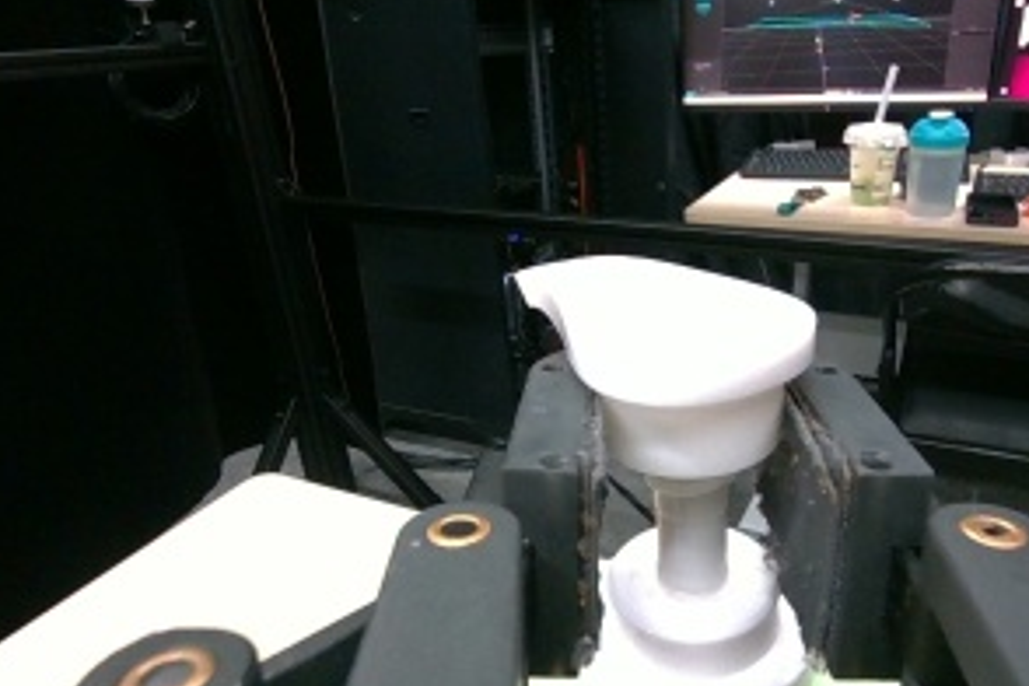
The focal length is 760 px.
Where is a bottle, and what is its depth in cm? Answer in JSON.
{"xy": [943, 134], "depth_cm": 114.3}
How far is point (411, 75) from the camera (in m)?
1.574
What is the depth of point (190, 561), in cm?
69.7
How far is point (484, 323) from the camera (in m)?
1.836
